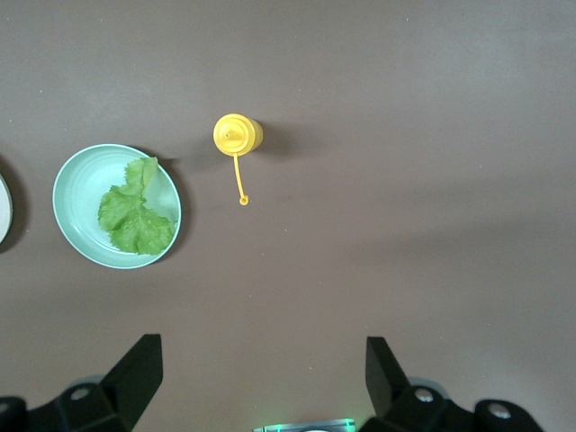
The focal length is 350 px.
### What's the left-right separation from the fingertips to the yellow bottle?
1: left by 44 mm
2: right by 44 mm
1

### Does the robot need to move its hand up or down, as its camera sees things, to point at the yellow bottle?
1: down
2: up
2

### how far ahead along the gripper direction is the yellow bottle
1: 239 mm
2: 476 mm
1

